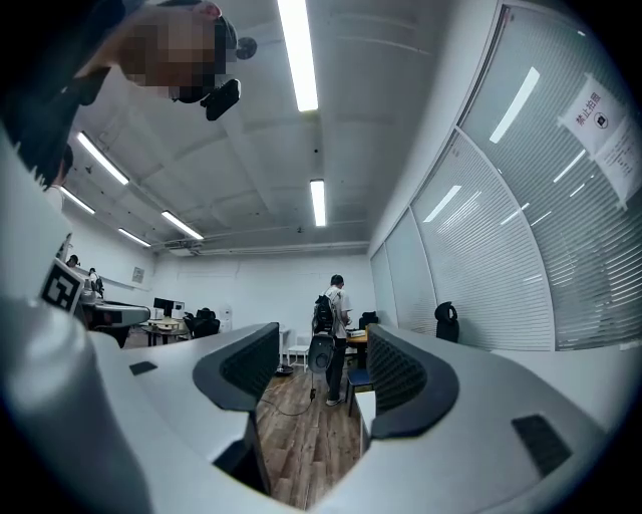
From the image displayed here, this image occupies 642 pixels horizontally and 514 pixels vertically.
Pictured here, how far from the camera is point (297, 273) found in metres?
3.764

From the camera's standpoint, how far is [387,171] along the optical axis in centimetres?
220.7

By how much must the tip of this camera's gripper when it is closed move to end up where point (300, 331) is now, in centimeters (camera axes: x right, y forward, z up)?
(-48.5, 311.9, -178.8)

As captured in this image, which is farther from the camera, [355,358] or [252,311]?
[252,311]

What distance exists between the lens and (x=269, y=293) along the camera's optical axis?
3587mm

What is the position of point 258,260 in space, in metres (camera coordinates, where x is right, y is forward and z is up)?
(-1.720, 3.934, -0.249)

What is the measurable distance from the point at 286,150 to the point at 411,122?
75.78 inches

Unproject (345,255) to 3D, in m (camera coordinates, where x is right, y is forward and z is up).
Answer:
(0.611, 3.903, -0.108)

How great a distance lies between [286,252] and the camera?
3.967 meters

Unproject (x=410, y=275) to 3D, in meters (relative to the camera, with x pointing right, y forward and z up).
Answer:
(1.163, 1.818, -0.318)

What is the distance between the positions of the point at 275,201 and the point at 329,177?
1.417m

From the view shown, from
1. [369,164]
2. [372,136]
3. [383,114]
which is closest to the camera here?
[383,114]

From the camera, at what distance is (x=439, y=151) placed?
1009mm

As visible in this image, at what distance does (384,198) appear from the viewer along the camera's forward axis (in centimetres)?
247.0

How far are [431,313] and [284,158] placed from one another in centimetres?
314.6

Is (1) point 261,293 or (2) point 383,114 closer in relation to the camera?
(2) point 383,114

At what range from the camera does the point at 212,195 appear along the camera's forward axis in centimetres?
294.6

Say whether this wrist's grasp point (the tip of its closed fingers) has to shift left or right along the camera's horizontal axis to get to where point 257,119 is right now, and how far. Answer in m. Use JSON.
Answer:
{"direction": "left", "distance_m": 0.942}

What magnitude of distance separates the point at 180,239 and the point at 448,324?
607.5 cm

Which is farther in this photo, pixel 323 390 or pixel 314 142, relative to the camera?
pixel 314 142

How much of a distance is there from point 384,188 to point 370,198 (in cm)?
87.3

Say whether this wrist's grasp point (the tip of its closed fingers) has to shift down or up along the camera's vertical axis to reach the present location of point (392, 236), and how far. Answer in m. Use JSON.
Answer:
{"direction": "up", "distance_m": 0.294}

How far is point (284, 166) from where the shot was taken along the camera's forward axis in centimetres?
257.4

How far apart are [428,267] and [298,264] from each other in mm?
2990

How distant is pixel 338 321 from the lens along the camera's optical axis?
1.744m

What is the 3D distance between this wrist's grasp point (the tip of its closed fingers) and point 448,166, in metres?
1.593

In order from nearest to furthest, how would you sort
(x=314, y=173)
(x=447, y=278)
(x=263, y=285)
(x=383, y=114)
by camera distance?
(x=447, y=278), (x=383, y=114), (x=314, y=173), (x=263, y=285)
